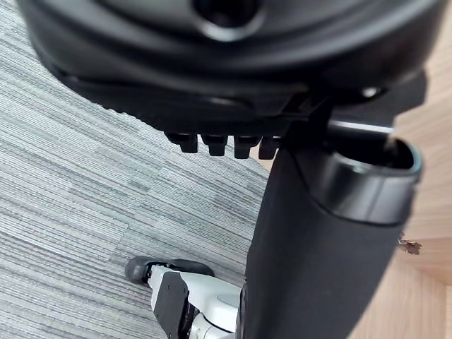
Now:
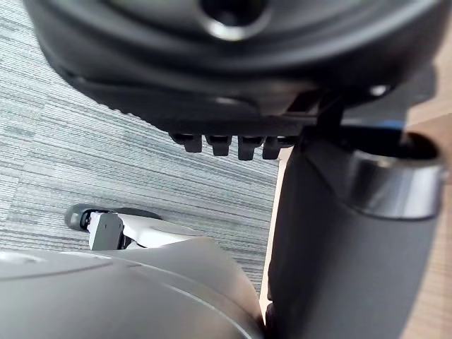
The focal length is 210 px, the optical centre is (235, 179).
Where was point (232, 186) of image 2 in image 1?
hidden
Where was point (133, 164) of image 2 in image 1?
[217, 224]
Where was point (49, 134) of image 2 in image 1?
[159, 191]
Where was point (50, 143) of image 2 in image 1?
[159, 198]
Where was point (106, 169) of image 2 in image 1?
[196, 225]
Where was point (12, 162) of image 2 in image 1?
[127, 210]
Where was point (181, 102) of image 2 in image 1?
on the gripper
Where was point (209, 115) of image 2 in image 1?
on the gripper
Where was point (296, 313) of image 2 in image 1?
on the gripper
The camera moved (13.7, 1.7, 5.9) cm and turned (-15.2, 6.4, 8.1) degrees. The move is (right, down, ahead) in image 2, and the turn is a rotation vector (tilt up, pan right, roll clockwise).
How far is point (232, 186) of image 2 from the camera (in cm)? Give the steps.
In image 1: hidden, so can't triangulate
Estimated depth ≈ 59.8 cm
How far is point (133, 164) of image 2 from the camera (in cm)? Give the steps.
In image 1: (217, 224)
Lens distortion: small
With the camera's turn undone = (217, 224) rotated by (15.2, -6.4, -8.1) degrees = (196, 172)
Disparity in x = 196 - 133 = 63 px
Pixels from centre = 196 - 235 = -39 px
Depth = (focal length * move right - pixels from centre * move ahead) / disparity = (210 * 13.7 - (-39) * 5.9) / 63 = (2877 - (-230.1)) / 63 = 3107.1 / 63 = 49.3 cm
